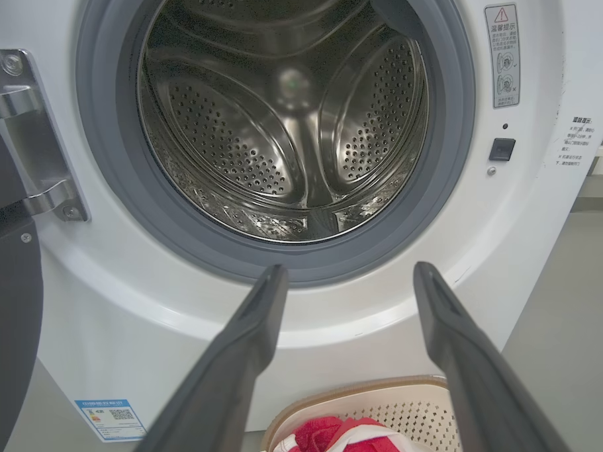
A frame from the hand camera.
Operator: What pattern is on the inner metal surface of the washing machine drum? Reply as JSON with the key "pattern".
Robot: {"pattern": "small round holes"}
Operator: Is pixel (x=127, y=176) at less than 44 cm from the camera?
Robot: Yes.
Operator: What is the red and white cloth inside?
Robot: A beige basket
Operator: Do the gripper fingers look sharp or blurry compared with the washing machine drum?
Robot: Blurry
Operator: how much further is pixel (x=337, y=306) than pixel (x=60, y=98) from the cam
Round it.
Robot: 12 cm.
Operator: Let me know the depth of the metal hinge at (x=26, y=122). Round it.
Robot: 27 cm.
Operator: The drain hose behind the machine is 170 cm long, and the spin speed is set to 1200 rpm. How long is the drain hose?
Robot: 170 cm
